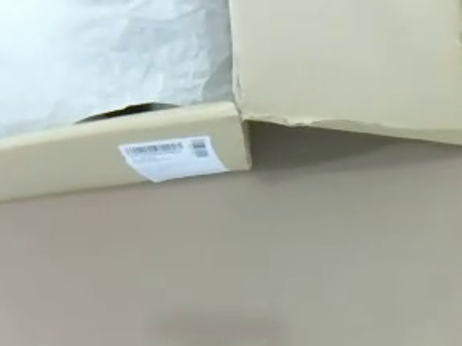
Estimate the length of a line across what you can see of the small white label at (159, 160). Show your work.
Physical span ≈ 5.3 cm
Edge pixels: (128, 164), (217, 154)
Apparent span = √((217 − 128)² + (164 − 154)²) = 90 px
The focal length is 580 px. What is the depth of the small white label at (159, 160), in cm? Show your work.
Distance from the camera = focal length × physical span / apparent span = 580 × 5.3 / 90 = 34.2 cm
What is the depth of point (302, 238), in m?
0.39
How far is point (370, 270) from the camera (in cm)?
39.3
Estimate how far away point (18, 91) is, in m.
0.30
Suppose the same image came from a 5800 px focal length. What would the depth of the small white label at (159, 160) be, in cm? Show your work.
Distance from the camera = focal length × physical span / apparent span = 5800 × 5.3 / 90 = 341.6 cm
